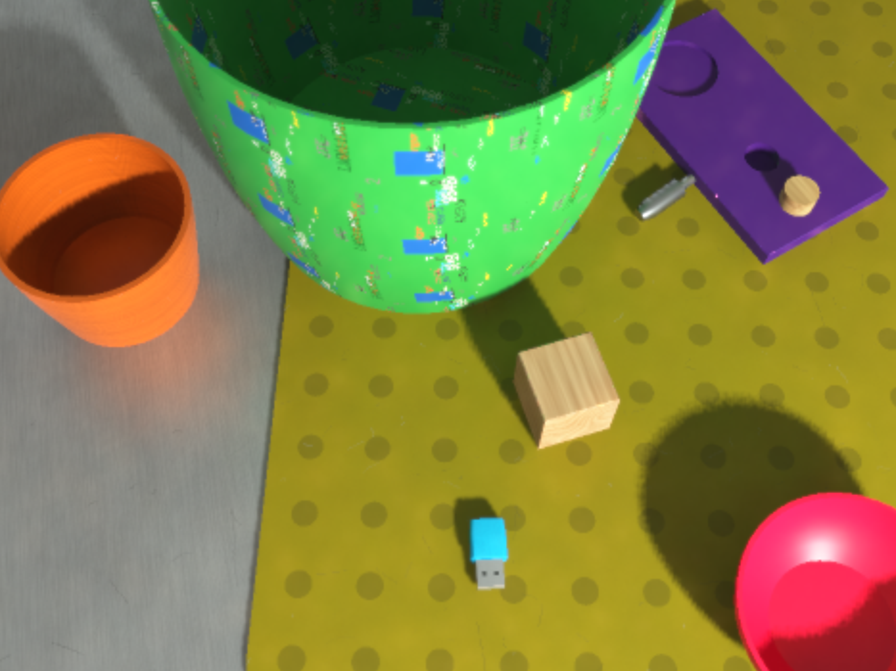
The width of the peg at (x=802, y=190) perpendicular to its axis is 18 millimetres.
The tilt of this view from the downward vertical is 26 deg.
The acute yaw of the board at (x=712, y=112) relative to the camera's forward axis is 32 deg.
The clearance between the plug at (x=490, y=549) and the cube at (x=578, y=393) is 39 millimetres.
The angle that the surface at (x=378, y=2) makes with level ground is 79 deg.
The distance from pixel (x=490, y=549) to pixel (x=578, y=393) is 78 millimetres.
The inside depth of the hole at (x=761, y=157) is 8 millimetres.
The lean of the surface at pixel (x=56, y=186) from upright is 7 deg.
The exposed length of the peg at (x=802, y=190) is 11 millimetres.
